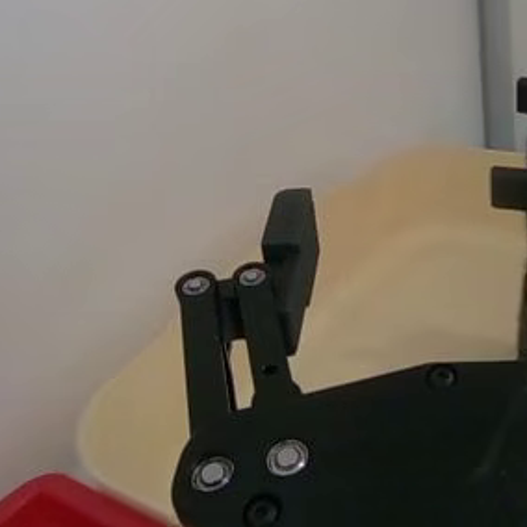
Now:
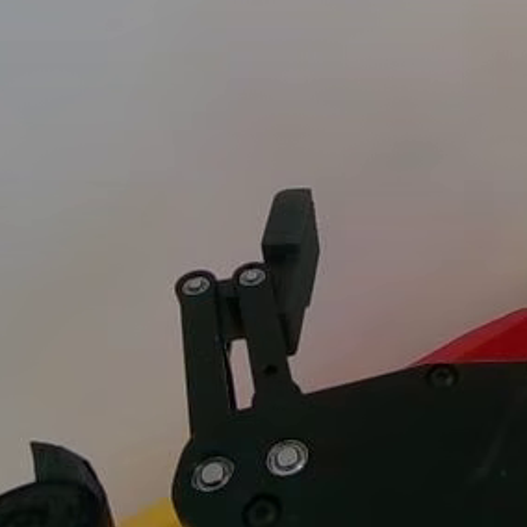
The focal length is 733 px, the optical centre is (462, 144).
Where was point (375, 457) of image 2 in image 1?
on the gripper
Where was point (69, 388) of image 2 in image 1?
out of view
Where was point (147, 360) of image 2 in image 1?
out of view
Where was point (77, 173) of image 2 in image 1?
out of view
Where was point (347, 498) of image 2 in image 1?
on the gripper
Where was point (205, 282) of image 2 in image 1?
on the gripper
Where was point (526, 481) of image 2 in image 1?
on the gripper
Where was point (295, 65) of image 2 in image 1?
out of view
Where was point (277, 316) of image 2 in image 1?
on the gripper
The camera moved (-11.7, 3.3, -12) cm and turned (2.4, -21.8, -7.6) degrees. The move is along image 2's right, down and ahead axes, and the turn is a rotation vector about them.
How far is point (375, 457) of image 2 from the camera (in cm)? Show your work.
Same point in image 1: it moves with the camera, so can't triangulate
Estimated depth ≈ 10.5 cm
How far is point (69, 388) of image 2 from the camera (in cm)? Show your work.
Same point in image 1: out of view, so can't triangulate
Estimated depth ≈ 37.1 cm
